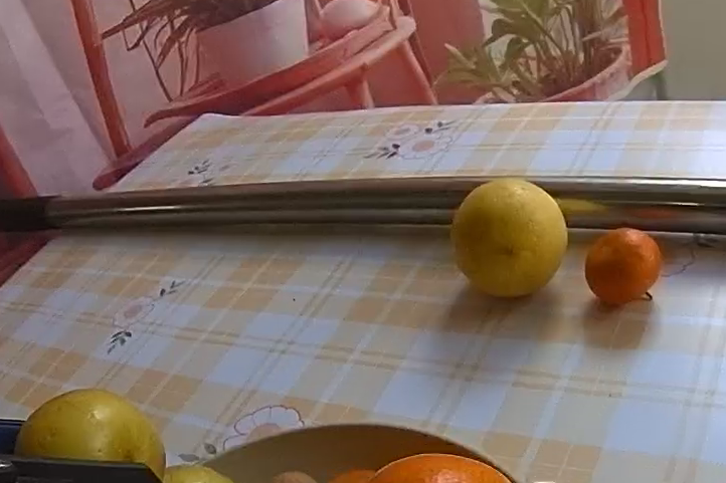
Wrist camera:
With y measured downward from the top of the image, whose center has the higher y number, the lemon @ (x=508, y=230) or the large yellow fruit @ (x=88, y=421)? The large yellow fruit.
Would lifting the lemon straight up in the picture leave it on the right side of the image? Yes.
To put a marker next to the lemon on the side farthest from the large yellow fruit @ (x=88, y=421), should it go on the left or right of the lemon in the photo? Right.
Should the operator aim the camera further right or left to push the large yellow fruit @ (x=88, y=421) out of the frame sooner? Right.
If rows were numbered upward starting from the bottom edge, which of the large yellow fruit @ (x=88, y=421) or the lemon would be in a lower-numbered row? The large yellow fruit.
